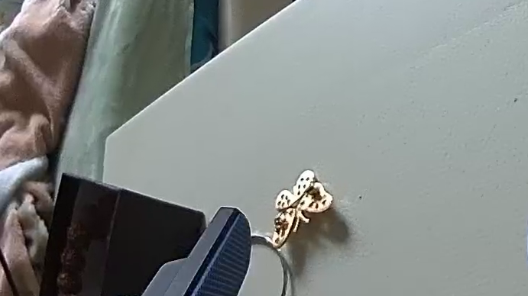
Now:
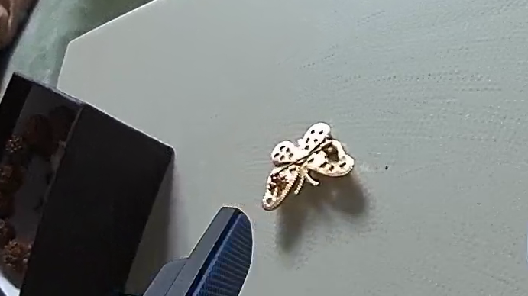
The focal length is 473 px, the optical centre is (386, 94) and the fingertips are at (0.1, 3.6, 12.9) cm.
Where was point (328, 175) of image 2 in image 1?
[315, 212]
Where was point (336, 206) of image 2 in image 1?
[328, 236]
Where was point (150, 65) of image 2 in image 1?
[175, 146]
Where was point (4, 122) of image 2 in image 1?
[62, 215]
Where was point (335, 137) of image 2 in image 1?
[319, 180]
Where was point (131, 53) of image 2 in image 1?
[158, 139]
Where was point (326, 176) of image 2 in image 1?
[314, 213]
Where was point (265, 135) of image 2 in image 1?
[269, 188]
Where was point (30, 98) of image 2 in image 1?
[81, 191]
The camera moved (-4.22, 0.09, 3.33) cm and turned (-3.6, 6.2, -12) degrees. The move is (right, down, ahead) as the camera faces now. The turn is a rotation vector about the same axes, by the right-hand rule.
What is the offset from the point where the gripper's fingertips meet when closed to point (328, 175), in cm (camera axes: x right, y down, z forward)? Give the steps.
In image 1: (315, 212)
Lens distortion: small
Corrected for the turn = (315, 212) rotated by (3.6, -6.2, 12) degrees = (243, 161)
Disparity in x = 243 - 328 = -85 px
Pixels from centre = 243 - 386 = -143 px
Depth = (focal length * move right - pixels from centre * move ahead) / disparity = (473 * (-4.22) - (-143) * 3.33) / (-85) = (-1996.06 - (-476.19)) / (-85) = -1519.87 / (-85) = 17.9 cm
Right of the camera = (x - centre x) * depth / focal length = (328 - 386) * 17.9 / 473 = -2.2 cm
Down from the camera = (y - centre y) * depth / focal length = (175 - 94) * 17.9 / 473 = 3.1 cm
From the fingertips = (right, down, depth) - fingertips = (-2.2, 3.1, 17.9) - (0.1, 3.6, 12.9) = (-2.3, -0.5, 5.0) cm
Between the fingers? no
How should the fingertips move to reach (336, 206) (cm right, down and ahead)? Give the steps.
In image 1: (328, 236)
Lens distortion: small
Corrected for the turn = (328, 236) rotated by (3.6, -6.2, 12) degrees = (251, 187)
Disparity in x = 251 - 336 = -85 px
Pixels from centre = 251 - 386 = -135 px
Depth = (focal length * move right - pixels from centre * move ahead) / disparity = (473 * (-4.22) - (-135) * 3.33) / (-85) = (-1996.06 - (-449.55)) / (-85) = -1546.51 / (-85) = 18.2 cm
Right of the camera = (x - centre x) * depth / focal length = (336 - 386) * 18.2 / 473 = -1.9 cm
Down from the camera = (y - centre y) * depth / focal length = (206 - 94) * 18.2 / 473 = 4.3 cm
From the fingertips = (right, down, depth) - fingertips = (-1.9, 4.3, 18.2) - (0.1, 3.6, 12.9) = (-2.0, 0.7, 5.3) cm
Between the fingers? no
